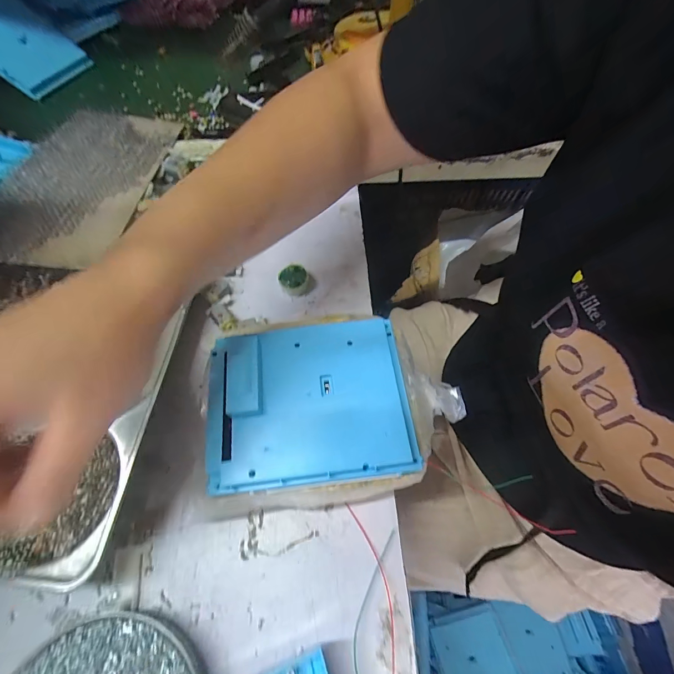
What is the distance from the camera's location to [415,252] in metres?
0.751

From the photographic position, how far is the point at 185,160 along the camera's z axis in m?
0.439

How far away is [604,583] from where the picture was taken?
0.985 ft

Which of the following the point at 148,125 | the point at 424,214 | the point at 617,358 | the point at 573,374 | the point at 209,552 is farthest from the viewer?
the point at 424,214

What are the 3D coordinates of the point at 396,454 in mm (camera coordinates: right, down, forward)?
(44, 87, 245)

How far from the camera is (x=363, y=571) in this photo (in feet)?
0.856

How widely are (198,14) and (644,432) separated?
2.957 feet

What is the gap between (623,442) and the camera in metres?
0.175

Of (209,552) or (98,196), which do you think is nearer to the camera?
(209,552)

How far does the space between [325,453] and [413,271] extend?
617mm

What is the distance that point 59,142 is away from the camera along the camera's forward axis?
42.7 cm

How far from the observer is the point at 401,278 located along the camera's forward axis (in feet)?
2.610

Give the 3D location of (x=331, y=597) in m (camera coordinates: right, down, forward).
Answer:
(-0.004, 0.198, 0.254)

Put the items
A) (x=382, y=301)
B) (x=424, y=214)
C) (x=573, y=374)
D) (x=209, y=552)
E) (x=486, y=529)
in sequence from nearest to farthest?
(x=573, y=374) → (x=209, y=552) → (x=486, y=529) → (x=424, y=214) → (x=382, y=301)

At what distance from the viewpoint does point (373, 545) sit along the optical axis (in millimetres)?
266

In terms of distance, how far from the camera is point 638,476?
0.173 metres

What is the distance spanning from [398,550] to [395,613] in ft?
0.132

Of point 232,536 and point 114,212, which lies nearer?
point 232,536

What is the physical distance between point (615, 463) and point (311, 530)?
21.6cm

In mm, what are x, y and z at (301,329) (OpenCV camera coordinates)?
(-31, -7, 291)

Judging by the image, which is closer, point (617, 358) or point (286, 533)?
point (617, 358)

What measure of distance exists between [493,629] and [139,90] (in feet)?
3.708

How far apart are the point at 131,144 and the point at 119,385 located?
1.446ft
